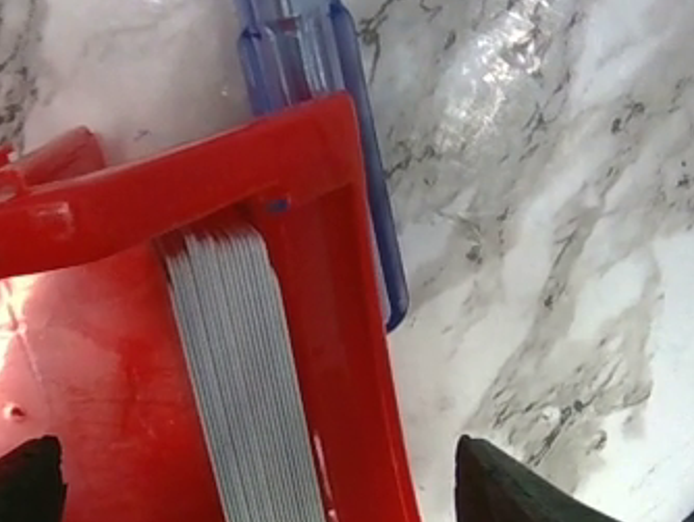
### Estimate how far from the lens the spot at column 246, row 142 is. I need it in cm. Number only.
12.5

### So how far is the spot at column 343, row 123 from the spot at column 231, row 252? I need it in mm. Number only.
30

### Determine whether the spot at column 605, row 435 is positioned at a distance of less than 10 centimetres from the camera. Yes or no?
no

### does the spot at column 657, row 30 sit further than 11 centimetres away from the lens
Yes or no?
yes

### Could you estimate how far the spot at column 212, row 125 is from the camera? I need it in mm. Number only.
178

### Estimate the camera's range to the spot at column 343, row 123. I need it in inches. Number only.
5.5

